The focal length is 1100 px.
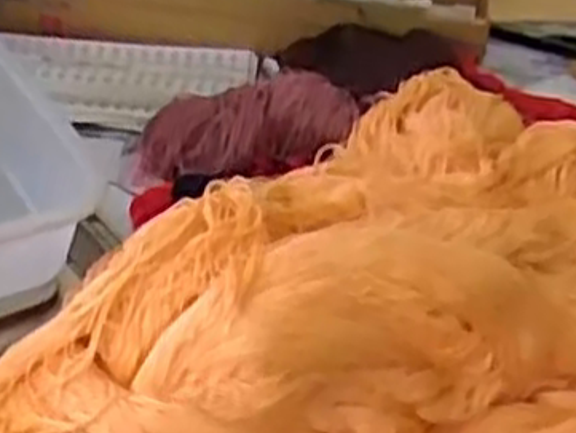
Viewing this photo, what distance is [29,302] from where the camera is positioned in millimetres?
697

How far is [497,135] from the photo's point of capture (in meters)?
0.86

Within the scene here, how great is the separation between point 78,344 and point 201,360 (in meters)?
0.09

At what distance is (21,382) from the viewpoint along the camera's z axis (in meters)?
0.62

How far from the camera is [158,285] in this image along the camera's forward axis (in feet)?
1.97

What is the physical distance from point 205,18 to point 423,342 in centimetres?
55.0

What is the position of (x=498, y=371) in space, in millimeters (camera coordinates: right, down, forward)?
(118, 87, 616)

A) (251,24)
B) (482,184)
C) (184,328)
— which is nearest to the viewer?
(184,328)

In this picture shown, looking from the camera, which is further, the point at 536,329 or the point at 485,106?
the point at 485,106

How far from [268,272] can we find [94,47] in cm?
54.4

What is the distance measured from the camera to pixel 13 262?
26.12 inches

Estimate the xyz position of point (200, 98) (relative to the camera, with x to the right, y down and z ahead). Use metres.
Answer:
(-0.078, -0.105, 0.987)

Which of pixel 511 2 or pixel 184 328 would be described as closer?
pixel 184 328

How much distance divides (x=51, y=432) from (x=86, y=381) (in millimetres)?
33

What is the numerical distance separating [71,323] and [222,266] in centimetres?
9.4

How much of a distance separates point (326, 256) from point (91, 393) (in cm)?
14.6

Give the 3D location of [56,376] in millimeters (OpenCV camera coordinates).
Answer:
(-127, 88, 607)

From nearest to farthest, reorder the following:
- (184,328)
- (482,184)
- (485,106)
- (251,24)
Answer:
(184,328) → (482,184) → (485,106) → (251,24)

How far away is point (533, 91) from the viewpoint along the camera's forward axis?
1012 millimetres

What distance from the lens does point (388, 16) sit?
1.03 meters

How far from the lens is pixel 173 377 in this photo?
0.57 metres

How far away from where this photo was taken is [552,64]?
118.6cm

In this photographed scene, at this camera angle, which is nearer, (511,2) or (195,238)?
(195,238)
